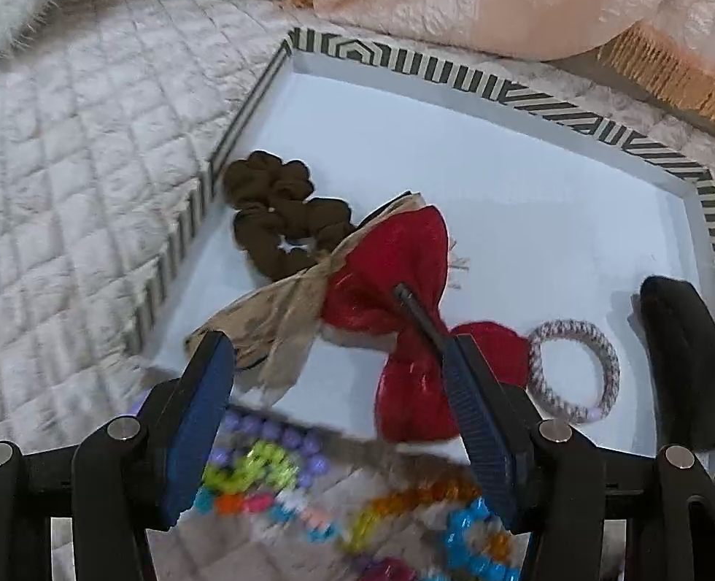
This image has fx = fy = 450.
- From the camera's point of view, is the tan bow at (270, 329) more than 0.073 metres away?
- yes
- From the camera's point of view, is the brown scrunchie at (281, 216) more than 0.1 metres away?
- yes
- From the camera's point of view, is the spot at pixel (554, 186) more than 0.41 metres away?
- no
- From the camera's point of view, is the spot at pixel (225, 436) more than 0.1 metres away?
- yes
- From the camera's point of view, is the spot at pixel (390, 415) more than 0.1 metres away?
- yes
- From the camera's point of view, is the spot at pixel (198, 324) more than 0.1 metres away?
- yes
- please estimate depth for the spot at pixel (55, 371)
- 0.183 metres
